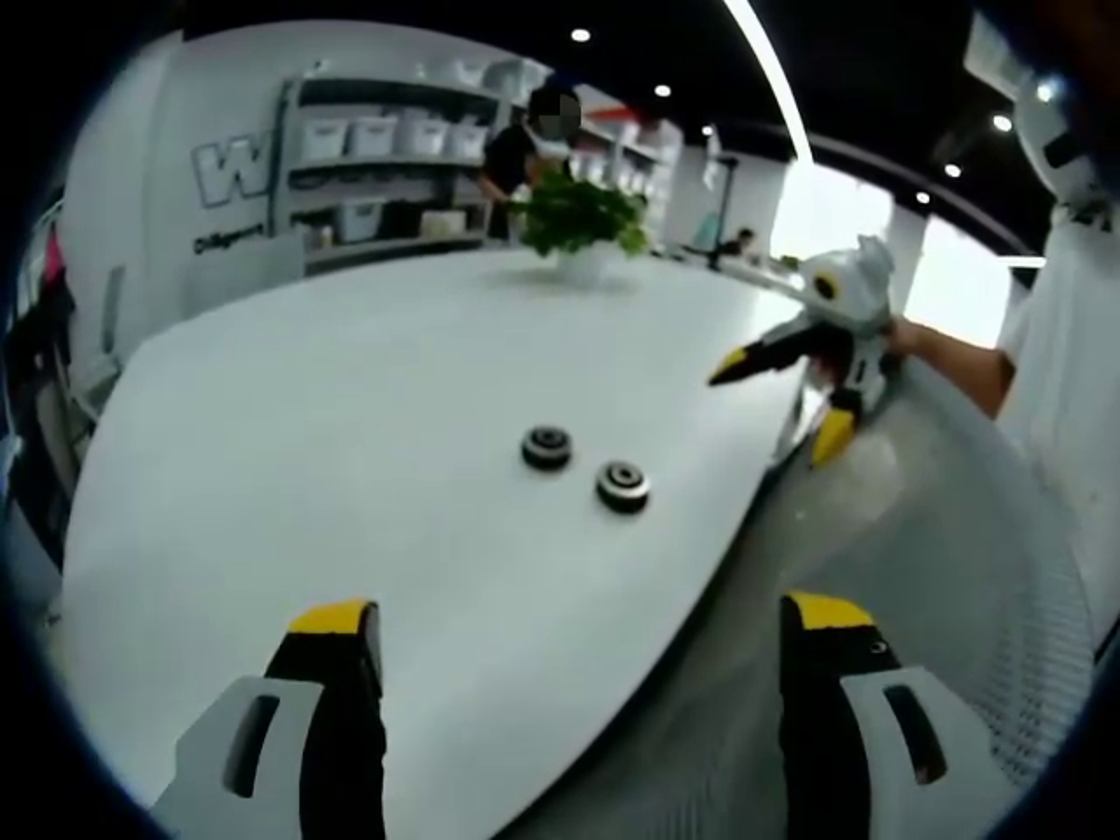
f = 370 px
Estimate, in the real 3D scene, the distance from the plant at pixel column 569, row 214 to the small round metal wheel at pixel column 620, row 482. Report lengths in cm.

75.0 cm

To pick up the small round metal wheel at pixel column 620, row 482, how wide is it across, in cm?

4.0 cm

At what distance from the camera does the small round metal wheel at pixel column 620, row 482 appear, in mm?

277 mm

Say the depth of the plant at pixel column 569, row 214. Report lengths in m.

0.781 m

